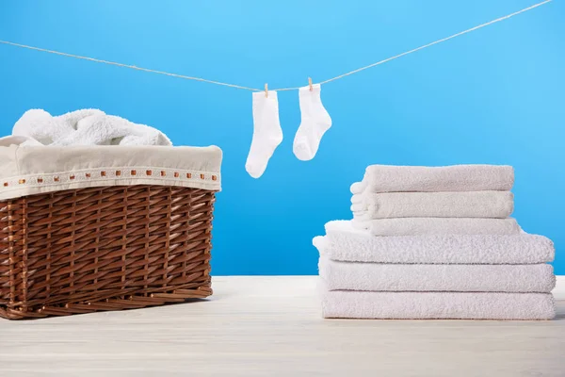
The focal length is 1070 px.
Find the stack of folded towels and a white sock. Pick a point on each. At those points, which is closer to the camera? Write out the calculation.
Stack of folded towels: at (434, 248), depth ≈ 152.8 cm
White sock: at (264, 132), depth ≈ 180.1 cm
Compare the depths: 152.8 < 180.1
Closer to the camera: stack of folded towels
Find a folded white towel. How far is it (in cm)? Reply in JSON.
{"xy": [432, 276], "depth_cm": 152.1}
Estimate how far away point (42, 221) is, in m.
1.551
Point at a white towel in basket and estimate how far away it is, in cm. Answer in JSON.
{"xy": [84, 130], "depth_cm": 165.5}
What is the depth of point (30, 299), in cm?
155.3
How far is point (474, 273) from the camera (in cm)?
152.5
